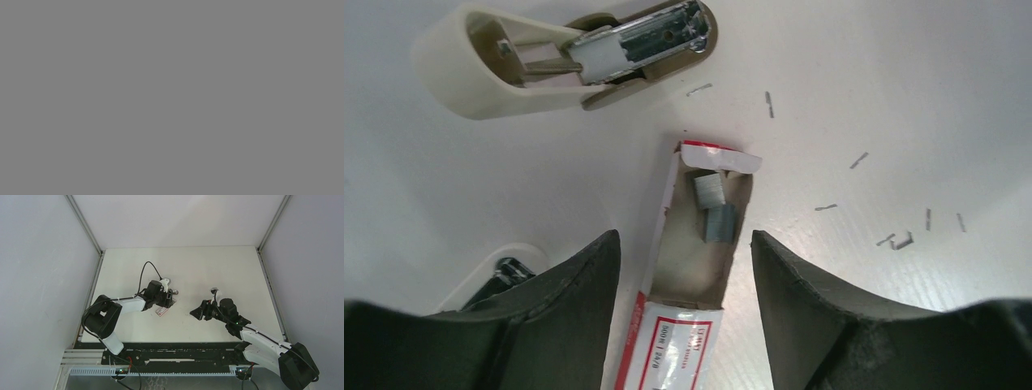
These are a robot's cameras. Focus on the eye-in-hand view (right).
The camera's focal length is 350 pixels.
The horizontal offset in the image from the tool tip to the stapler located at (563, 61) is 4.1 cm left.
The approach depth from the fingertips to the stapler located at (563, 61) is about 2.9 cm.
